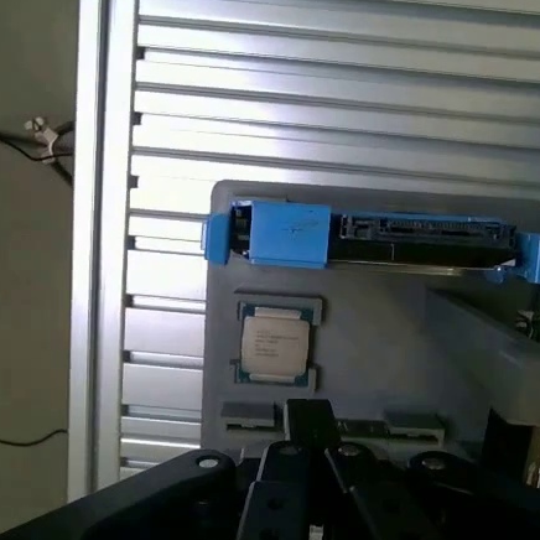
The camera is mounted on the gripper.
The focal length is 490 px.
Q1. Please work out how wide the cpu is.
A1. About 41 mm

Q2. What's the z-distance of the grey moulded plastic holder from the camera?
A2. About 319 mm

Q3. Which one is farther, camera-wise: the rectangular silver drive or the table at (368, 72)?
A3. The table

